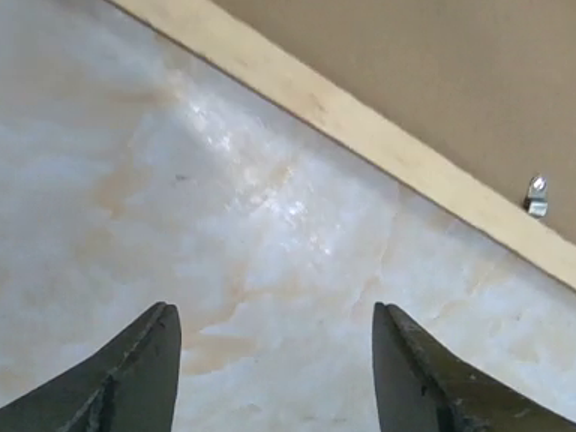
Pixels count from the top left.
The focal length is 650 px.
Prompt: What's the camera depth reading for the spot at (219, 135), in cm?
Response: 21.8 cm

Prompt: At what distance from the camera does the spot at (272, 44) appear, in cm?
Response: 20.0 cm

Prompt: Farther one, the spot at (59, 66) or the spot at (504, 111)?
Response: the spot at (504, 111)

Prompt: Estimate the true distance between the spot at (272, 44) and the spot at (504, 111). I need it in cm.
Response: 9.8 cm

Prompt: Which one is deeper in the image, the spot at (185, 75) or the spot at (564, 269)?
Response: the spot at (564, 269)

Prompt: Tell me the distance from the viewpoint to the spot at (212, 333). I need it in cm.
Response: 23.9 cm

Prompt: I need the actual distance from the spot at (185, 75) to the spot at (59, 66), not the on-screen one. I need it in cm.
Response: 3.9 cm

